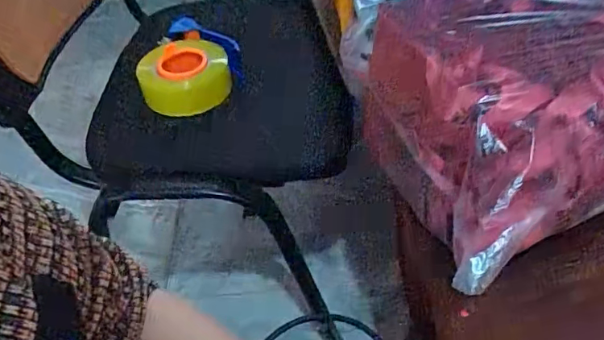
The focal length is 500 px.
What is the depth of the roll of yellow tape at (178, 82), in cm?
72.6
